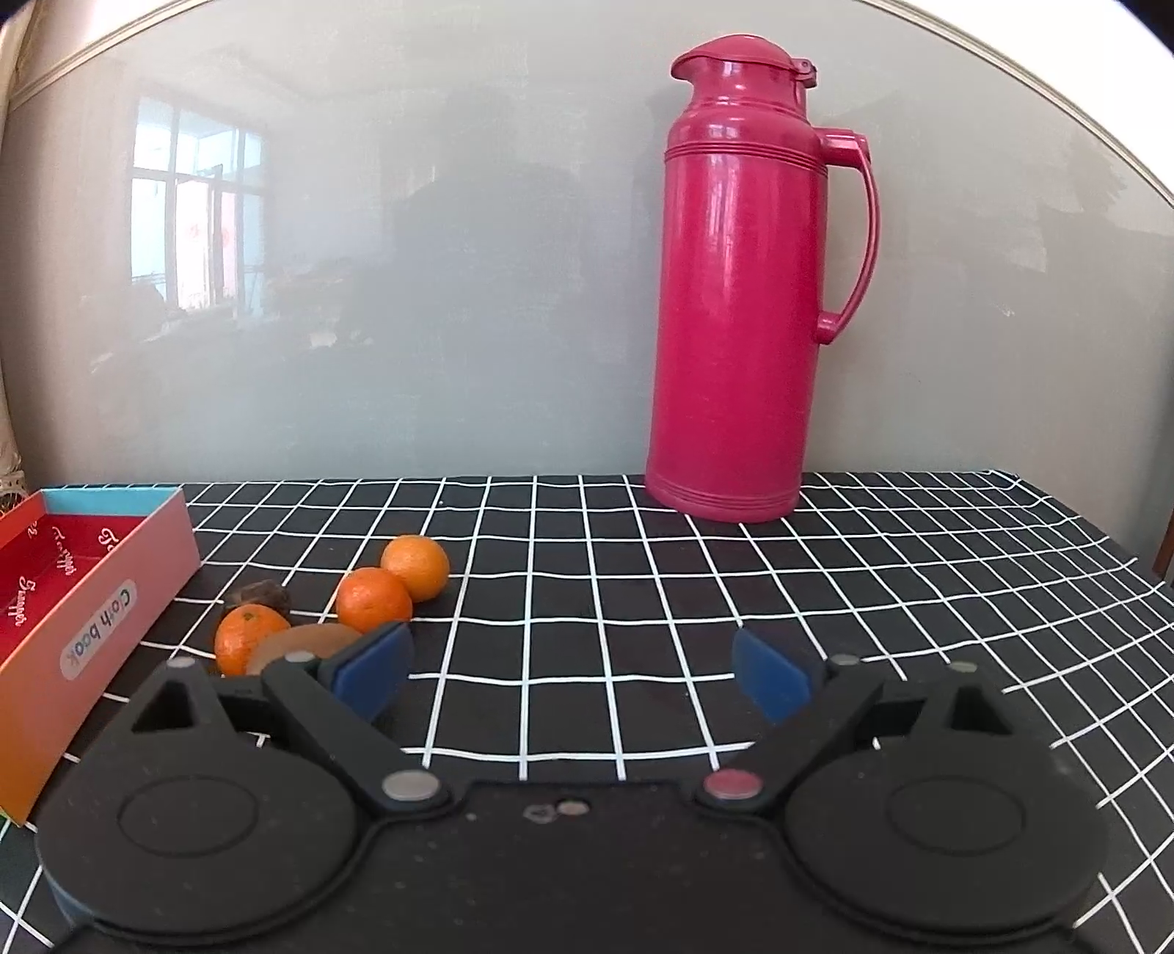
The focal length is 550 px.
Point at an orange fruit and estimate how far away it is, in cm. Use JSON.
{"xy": [413, 558], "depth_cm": 28.8}
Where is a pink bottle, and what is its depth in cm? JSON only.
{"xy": [743, 319], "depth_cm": 36.3}
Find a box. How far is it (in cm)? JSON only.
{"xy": [119, 564], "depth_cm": 21.9}
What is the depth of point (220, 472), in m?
0.492
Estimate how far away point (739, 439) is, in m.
0.393
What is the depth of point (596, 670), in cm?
25.7
